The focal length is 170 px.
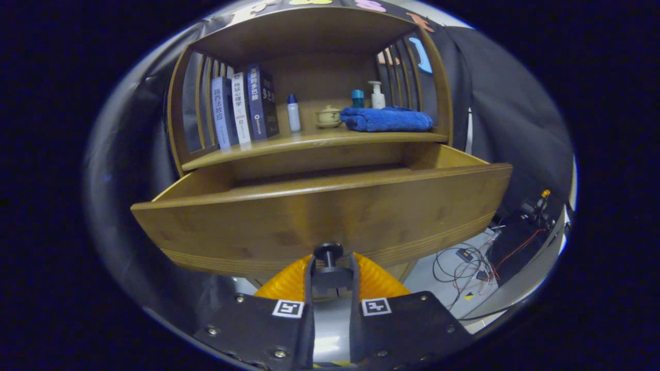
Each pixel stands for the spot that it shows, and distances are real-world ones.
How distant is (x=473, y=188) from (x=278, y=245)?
21.3cm

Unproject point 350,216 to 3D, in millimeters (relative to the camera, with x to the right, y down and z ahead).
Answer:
(13, 22, 133)

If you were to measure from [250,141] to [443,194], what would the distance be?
1.496 ft

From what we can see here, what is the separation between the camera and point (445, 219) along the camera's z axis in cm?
15.5

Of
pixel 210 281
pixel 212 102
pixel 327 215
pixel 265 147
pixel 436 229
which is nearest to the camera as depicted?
pixel 327 215

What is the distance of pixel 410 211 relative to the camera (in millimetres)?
139

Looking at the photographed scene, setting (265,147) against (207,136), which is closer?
(265,147)

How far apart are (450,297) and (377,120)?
1012 mm

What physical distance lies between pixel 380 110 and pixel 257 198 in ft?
1.00

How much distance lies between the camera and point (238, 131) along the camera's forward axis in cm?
38.8

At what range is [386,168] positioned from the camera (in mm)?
411

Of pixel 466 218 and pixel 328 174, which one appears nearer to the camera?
pixel 466 218

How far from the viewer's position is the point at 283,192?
0.12 m

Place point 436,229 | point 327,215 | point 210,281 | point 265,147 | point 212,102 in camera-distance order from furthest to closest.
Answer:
point 210,281, point 212,102, point 265,147, point 436,229, point 327,215

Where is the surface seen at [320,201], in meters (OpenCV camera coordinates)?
(-0.009, 0.008, 0.122)

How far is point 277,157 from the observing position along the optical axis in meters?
0.41

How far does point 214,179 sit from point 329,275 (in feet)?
1.12

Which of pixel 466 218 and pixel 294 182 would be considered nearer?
pixel 466 218

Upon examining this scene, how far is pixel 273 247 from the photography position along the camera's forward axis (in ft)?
0.46

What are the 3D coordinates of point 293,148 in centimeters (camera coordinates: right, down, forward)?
(-6.4, -8.0, 25.1)

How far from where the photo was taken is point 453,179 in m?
0.13

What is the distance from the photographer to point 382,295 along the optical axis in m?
0.07

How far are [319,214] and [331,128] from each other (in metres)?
0.42
